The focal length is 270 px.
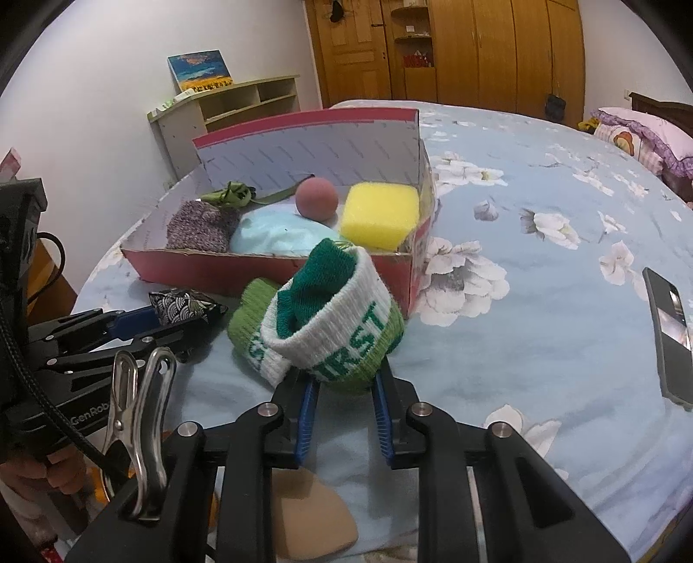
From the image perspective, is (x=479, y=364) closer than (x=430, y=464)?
No

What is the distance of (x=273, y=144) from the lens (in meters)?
0.255

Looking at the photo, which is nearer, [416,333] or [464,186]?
[416,333]

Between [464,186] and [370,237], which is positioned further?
[464,186]

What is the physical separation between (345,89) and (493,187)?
3.367 m

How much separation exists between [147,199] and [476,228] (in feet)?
5.318

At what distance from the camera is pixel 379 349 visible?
0.322 ft

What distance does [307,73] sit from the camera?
233.6 centimetres

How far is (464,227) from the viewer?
205mm

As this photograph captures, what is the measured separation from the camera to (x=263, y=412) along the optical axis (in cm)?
7.4

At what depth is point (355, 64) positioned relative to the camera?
2335 millimetres

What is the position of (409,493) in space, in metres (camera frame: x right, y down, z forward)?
(0.029, 0.093, 0.093)

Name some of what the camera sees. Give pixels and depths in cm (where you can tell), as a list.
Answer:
- green-and-white sock [338, 320]: 8.7 cm
- phone [669, 329]

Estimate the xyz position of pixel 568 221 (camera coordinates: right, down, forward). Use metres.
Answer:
(0.231, -0.072, 0.200)

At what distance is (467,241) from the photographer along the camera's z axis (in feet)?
0.631

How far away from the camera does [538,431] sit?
0.097m

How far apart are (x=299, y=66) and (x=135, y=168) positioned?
2248 millimetres

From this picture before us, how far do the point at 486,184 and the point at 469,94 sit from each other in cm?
259.9
